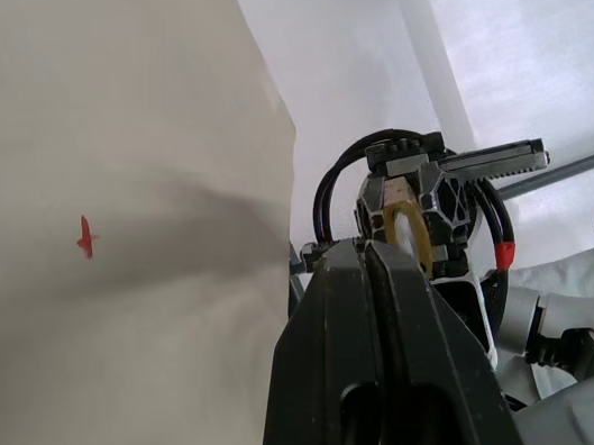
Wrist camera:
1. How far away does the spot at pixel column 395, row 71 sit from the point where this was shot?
About 32.9 in
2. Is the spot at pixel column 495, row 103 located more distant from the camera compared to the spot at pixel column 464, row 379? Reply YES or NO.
YES
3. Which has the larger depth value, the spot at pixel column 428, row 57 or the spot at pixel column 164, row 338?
The spot at pixel column 428, row 57
